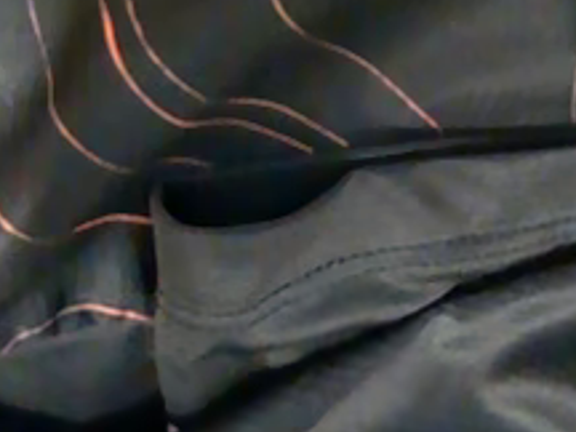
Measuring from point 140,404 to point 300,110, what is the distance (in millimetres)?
63

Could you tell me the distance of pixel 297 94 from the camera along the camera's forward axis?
13.7cm

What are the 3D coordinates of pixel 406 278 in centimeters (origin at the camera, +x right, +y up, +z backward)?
(2.0, -1.0, -14.7)

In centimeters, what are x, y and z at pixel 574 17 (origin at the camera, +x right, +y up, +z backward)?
(4.3, 3.0, -12.7)

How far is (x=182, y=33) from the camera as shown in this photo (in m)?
0.13

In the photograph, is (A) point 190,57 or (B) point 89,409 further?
(B) point 89,409

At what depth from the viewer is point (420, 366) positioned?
0.15 metres

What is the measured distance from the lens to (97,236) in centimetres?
14.9

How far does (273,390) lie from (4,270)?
50mm

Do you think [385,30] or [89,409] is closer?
[385,30]

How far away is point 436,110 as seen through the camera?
0.14 m

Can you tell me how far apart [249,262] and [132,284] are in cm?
2.3

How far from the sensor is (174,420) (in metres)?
0.16

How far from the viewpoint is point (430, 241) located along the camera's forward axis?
0.466 feet

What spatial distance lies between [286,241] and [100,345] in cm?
4.1

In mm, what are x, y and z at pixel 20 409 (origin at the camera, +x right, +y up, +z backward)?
(-48, -35, -159)

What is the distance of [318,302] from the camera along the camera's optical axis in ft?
0.48

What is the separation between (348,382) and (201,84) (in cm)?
5.7

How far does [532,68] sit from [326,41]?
0.03 meters

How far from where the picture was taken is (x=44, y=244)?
0.489 ft
